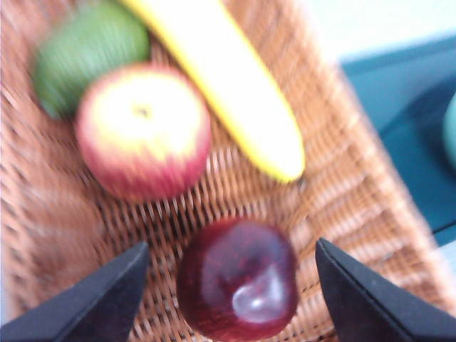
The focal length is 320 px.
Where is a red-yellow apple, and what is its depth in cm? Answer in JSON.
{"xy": [144, 132], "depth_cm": 15.3}
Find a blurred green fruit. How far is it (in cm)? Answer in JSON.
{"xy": [89, 55], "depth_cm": 18.4}
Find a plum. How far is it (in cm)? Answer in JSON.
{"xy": [236, 278], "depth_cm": 14.0}
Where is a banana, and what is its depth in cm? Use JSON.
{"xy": [224, 78], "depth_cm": 19.3}
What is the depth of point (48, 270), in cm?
15.2
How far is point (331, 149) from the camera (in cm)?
19.7
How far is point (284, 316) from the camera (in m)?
0.14
